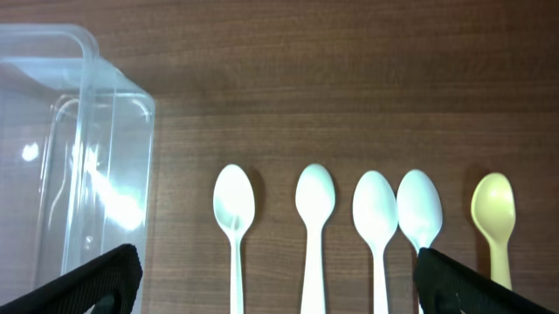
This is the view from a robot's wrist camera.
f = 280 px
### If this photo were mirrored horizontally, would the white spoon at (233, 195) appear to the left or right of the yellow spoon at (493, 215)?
Right.

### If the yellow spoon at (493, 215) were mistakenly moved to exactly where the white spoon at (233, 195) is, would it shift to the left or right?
Left.

